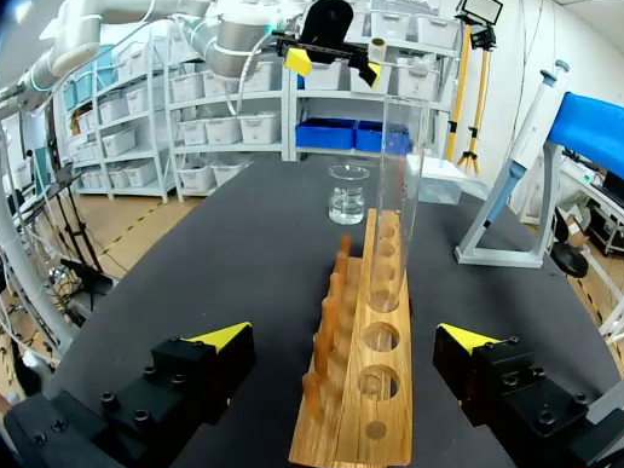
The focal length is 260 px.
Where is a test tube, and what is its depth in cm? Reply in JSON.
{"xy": [404, 139], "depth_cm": 10.5}
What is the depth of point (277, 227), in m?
0.40
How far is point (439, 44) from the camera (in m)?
1.28
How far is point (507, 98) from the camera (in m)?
1.79
